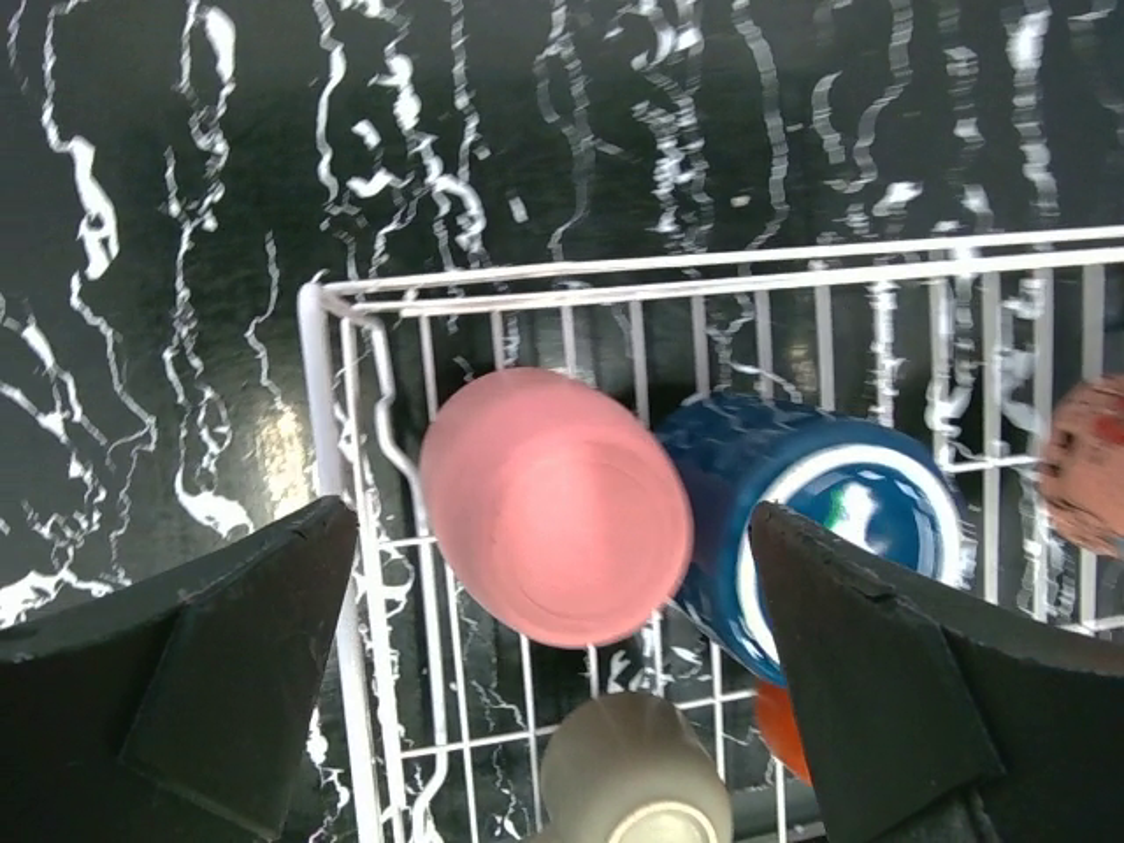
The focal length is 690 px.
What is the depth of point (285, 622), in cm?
11.0
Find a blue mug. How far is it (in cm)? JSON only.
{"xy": [856, 475], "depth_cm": 19.1}
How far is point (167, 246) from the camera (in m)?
0.272
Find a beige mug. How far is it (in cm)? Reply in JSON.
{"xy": [629, 777], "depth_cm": 23.1}
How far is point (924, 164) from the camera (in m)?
0.327
